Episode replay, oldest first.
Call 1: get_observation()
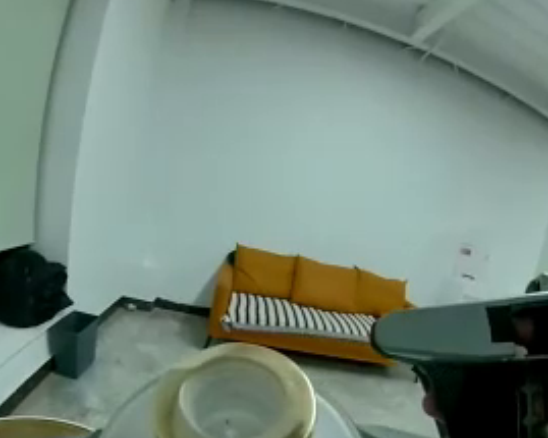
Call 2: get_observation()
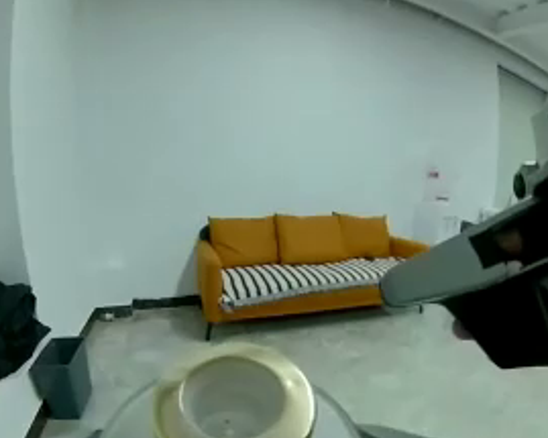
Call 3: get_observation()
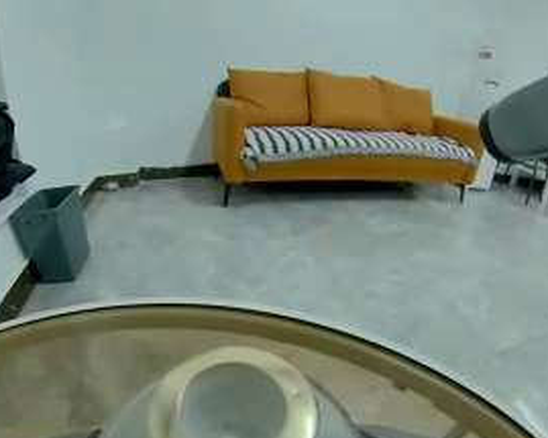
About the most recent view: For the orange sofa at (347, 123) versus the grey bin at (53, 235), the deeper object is the orange sofa.
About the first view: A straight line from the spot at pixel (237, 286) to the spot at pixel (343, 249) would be 3 feet long.
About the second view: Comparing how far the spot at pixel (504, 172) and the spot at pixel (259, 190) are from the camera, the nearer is the spot at pixel (259, 190).
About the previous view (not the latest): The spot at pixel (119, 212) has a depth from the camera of 7 feet.
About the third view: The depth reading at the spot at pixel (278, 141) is 5 feet.
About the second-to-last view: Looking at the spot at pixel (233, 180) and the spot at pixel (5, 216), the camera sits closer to the spot at pixel (5, 216).
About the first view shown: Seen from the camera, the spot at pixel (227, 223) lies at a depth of 8 feet.
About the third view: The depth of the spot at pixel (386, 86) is 7 feet.
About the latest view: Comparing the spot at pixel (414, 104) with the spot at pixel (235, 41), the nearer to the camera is the spot at pixel (235, 41).
